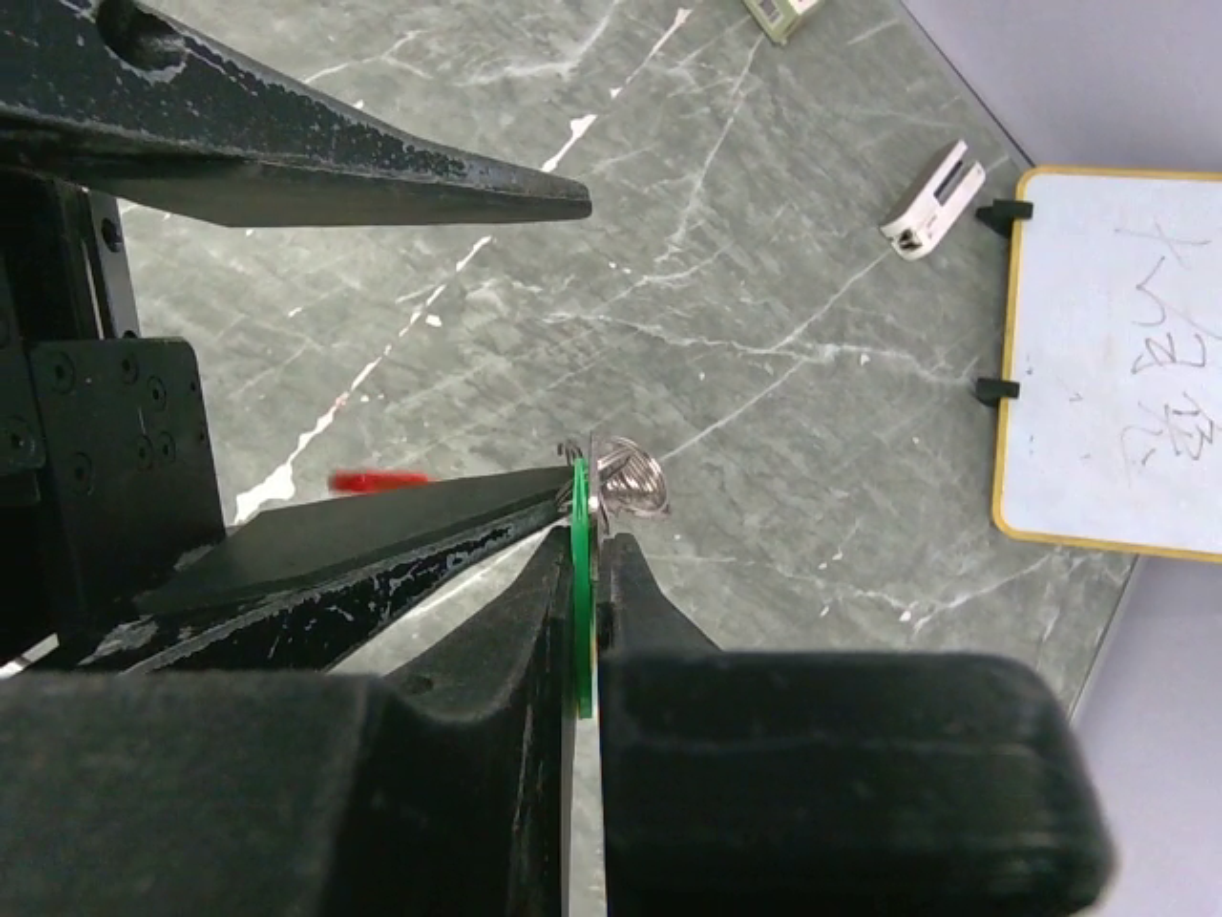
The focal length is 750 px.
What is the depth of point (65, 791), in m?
0.031
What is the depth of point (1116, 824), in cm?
59.3
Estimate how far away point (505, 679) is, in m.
0.074
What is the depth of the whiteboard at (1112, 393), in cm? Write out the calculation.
Actual size ≈ 29.5 cm
Edges: (1106, 547), (1122, 173)
Size in the image = √((1122 - 1106)² + (547 - 173)²) = 374 px
Depth = focal length · actual size / size in the image = 750 · 29.5 / 374 = 59.2 cm
